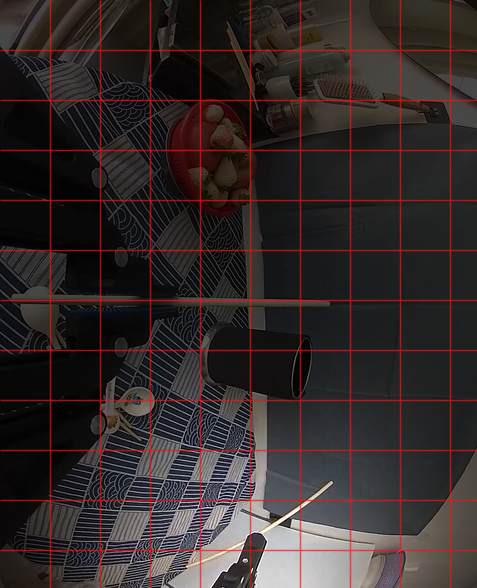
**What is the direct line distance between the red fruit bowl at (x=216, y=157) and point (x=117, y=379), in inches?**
12.0 inches

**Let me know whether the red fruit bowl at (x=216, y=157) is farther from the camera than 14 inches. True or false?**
false

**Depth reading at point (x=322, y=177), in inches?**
18.7 inches

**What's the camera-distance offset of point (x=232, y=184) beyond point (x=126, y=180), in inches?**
1.9 inches

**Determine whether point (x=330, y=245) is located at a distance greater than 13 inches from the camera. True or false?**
true

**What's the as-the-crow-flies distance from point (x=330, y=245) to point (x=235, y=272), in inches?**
8.1 inches

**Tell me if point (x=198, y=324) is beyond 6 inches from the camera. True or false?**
true

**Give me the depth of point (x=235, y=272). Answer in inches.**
19.3 inches

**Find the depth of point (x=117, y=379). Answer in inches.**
10.6 inches

